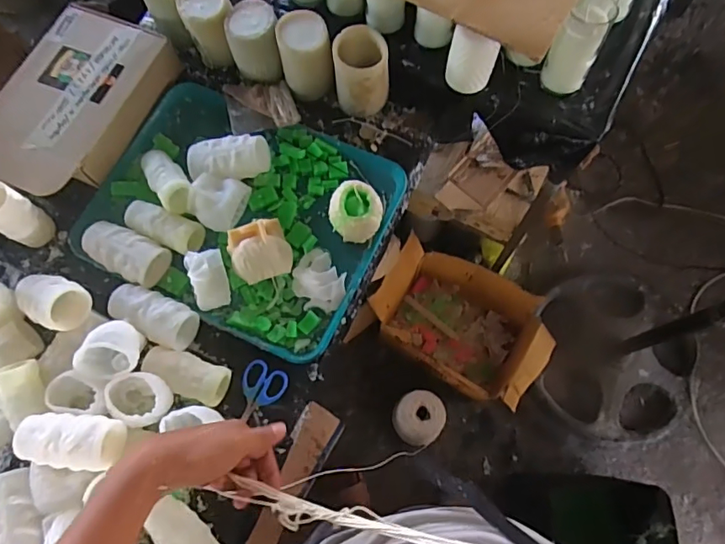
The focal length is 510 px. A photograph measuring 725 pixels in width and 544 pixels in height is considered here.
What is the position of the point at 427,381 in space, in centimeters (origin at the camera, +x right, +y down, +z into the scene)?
(17.6, 29.6, 136.7)

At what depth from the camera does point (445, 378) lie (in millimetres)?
1256

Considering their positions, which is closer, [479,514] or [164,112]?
[479,514]

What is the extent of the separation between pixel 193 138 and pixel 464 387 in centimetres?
82.9

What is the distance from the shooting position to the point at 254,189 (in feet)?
2.560

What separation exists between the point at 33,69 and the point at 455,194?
799 mm

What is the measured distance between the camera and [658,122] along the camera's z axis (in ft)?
5.081

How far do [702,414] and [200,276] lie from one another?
1301mm

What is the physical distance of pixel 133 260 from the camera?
0.714 m

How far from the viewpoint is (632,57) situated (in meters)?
0.805

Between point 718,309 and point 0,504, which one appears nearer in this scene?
point 0,504

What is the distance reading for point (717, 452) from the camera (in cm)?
129.2

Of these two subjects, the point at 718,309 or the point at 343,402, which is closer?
the point at 718,309

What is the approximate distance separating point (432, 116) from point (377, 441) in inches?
33.74

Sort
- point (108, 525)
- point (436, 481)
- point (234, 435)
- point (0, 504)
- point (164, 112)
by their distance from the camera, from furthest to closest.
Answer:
point (164, 112)
point (0, 504)
point (436, 481)
point (234, 435)
point (108, 525)

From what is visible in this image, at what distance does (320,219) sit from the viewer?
78.7 centimetres

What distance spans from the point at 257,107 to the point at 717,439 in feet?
4.500

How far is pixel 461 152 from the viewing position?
117.2 cm

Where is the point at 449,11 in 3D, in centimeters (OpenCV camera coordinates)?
(11.5, -34.4, 67.0)

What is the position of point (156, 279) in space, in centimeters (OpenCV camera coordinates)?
(-30.3, 1.1, 74.6)

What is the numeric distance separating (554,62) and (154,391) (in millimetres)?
726

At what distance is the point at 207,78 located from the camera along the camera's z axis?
87.0 cm

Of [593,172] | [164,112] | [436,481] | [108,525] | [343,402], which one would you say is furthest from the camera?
[593,172]
